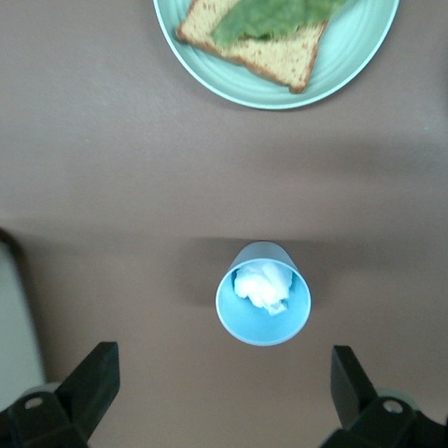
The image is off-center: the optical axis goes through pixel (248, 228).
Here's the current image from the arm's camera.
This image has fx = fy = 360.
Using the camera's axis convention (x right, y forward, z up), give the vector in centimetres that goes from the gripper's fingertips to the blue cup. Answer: [0.9, 15.9, -2.1]
